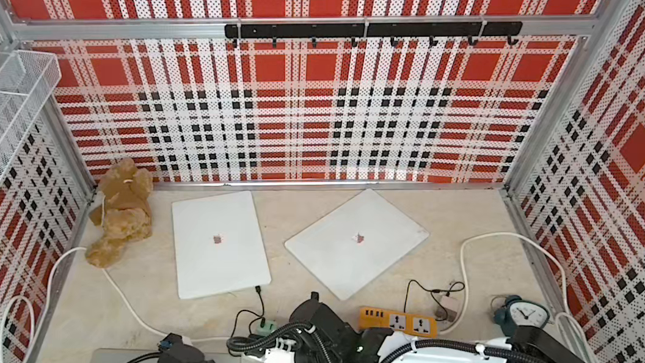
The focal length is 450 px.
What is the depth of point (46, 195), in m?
1.075
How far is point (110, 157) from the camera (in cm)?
120.9
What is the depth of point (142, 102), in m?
1.078
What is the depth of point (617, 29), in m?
0.890
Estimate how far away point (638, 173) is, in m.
0.838
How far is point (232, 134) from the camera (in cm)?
116.1
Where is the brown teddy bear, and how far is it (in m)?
(124, 214), 0.971 m
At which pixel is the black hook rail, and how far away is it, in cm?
(393, 32), 90.6 cm
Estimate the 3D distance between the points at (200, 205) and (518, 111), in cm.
83.7
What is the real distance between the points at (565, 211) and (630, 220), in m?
0.203
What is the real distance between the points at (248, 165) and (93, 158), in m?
0.415
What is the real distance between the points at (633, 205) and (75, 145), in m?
1.252
